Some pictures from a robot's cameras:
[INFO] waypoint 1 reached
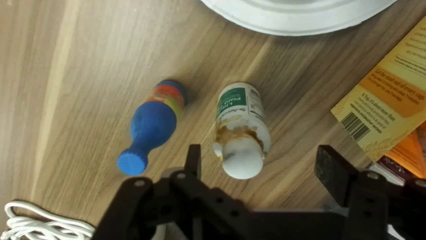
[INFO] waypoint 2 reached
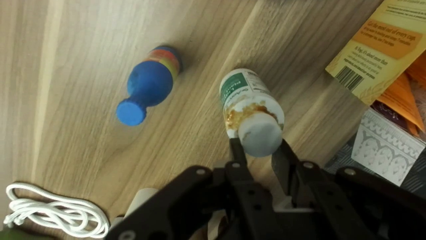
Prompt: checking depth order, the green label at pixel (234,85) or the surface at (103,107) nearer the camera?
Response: green label at pixel (234,85)

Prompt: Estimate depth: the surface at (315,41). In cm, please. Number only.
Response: 22.8

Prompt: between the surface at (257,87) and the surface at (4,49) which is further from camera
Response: surface at (4,49)

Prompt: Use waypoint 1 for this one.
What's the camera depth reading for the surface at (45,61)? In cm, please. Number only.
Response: 23.5

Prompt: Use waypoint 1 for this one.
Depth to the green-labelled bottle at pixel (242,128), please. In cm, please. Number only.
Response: 16.6

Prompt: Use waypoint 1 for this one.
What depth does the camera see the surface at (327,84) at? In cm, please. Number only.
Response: 22.6

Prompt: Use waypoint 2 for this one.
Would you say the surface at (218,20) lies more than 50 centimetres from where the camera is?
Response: No

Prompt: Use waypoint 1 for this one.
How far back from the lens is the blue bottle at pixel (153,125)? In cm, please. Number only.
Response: 17.0

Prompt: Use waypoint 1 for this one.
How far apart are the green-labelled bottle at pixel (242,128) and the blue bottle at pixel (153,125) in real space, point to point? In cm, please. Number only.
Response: 6.2

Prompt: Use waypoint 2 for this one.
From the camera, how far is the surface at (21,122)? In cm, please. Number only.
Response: 28.5

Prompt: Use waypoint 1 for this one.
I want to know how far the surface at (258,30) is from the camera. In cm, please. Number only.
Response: 18.9

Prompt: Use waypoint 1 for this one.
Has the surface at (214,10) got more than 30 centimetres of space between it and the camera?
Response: No

